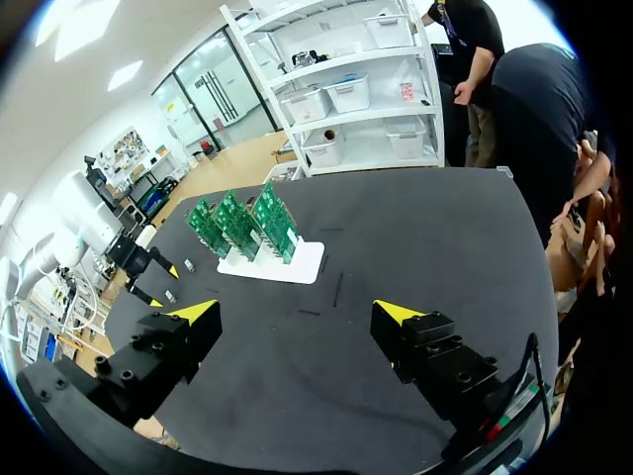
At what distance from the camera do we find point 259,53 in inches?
84.98

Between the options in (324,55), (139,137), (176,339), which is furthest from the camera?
(139,137)

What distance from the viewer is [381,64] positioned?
117.2 cm

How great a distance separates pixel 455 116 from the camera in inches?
38.41

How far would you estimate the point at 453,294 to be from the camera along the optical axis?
216 mm

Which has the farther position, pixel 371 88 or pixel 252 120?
pixel 252 120

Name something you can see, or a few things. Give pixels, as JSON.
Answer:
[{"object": "white stand", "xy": [274, 261]}]

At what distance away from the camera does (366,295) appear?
273 mm

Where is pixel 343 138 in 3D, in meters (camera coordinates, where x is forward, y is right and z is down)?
(1.817, 0.390, -0.870)

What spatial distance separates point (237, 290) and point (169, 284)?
25.1cm

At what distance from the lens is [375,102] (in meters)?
1.285

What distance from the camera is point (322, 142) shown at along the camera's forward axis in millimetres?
1504

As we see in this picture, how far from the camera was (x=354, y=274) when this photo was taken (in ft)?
0.996

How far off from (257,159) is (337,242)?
8.673ft

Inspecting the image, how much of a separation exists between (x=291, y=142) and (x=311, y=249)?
55.90 inches

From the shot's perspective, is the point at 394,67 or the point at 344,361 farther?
the point at 394,67

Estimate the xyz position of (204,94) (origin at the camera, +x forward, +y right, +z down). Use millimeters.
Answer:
(3019, -1859, -2567)

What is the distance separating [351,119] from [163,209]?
331.9cm
